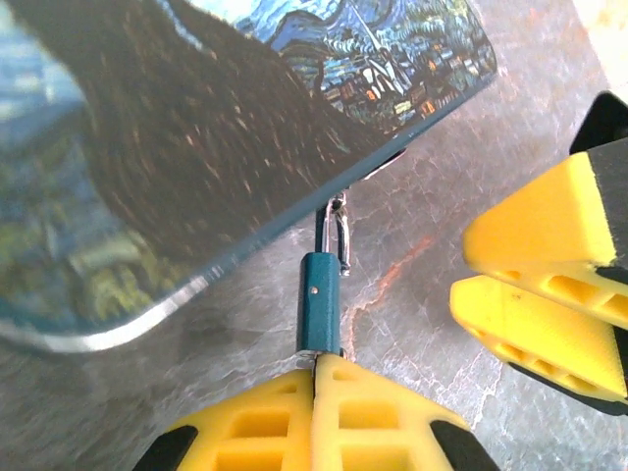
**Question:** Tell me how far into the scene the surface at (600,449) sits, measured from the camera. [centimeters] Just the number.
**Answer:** 24.3

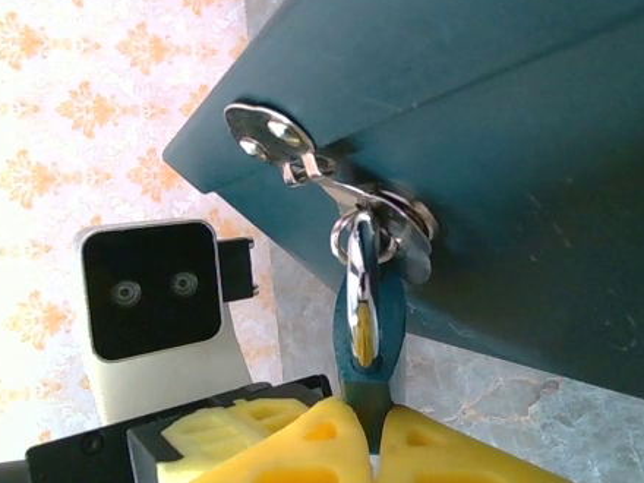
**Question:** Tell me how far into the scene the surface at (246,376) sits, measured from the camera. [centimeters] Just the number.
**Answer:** 21.8

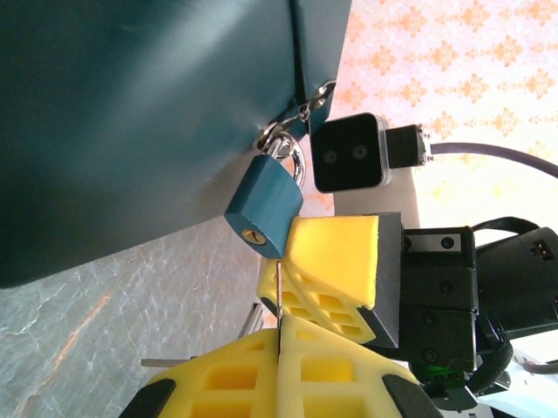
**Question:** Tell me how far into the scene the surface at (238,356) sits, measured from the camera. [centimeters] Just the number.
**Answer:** 7.3

